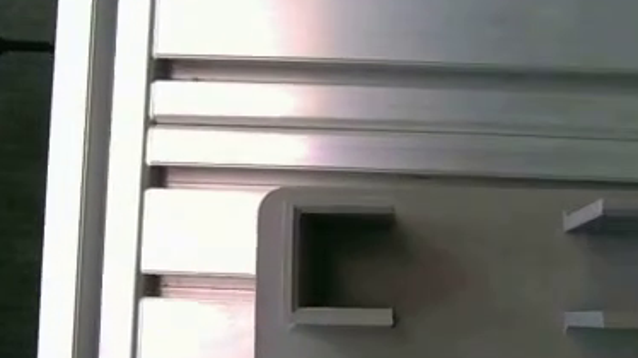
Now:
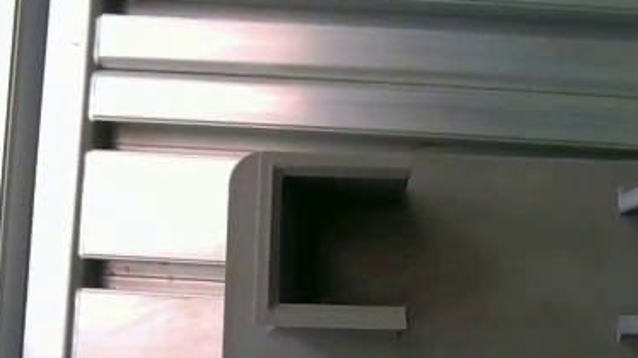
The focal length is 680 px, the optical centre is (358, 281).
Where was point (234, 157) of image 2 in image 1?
[262, 191]
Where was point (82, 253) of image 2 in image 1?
[143, 269]
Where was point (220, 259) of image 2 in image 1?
[252, 273]
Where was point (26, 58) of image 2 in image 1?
[96, 117]
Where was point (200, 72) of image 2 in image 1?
[233, 125]
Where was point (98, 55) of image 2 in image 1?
[153, 113]
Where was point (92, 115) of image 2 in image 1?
[149, 161]
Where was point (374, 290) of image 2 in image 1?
[373, 295]
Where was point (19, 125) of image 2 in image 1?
[92, 169]
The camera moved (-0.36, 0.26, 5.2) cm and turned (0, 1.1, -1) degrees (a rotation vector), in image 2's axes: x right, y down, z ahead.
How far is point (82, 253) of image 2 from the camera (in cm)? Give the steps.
In image 1: (143, 269)
Lens distortion: small
Corrected for the turn = (143, 269) rotated by (0, -1.1, 1) degrees = (129, 265)
Shift in x = 129 - 82 = 47 px
Pixels from centre = 129 - 358 = -229 px
Depth = (focal length * move right - pixels from centre * move ahead) / shift = (680 * (-0.36) - (-229) * 5.2) / 47 = (-244.8 - (-1190.8)) / 47 = 946 / 47 = 20.1 cm
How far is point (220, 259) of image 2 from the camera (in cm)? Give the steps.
In image 1: (252, 273)
Lens distortion: small
Corrected for the turn = (252, 273) rotated by (0, -1.1, 1) degrees = (239, 271)
Shift in x = 239 - 220 = 19 px
Pixels from centre = 239 - 358 = -119 px
Depth = (focal length * move right - pixels from centre * move ahead) / shift = (680 * (-0.36) - (-119) * 5.2) / 19 = (-244.8 - (-618.8)) / 19 = 374 / 19 = 19.7 cm
